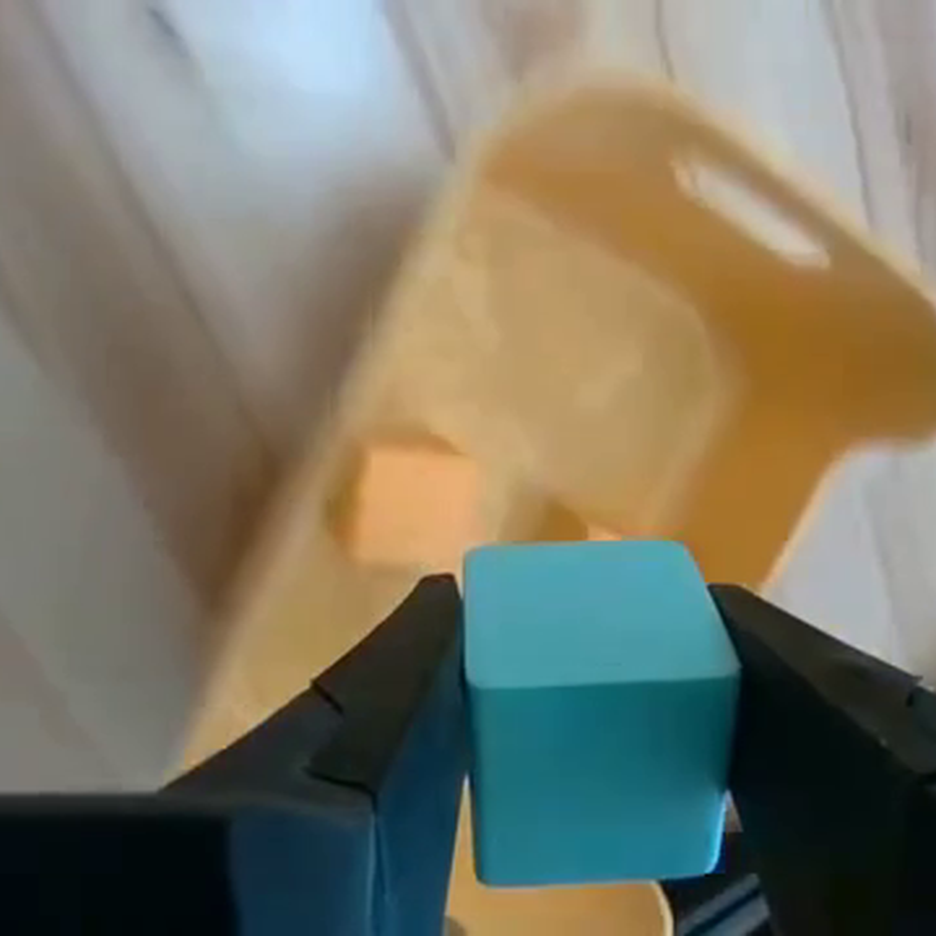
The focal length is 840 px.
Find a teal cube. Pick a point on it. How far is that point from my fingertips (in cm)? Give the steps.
Where the fingertips would meet: at (591, 616), depth ~ 10.9 cm
Teal cube: at (599, 700), depth ~ 8.6 cm
Forward = object depth - fingertip depth = 8.6 - 10.9 = -2.3 cm
Right of the fingertips ~ -0.1 cm
Down from the fingertips ~ 0.5 cm
Straight-line distance = sqrt(forward**2 + right**2 + down**2) = sqrt((-2.3)**2 + (-0.1)**2 + 0.5**2) = 2.4 cm
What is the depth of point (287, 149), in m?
0.21
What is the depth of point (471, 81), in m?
0.22
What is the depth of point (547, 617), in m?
0.10
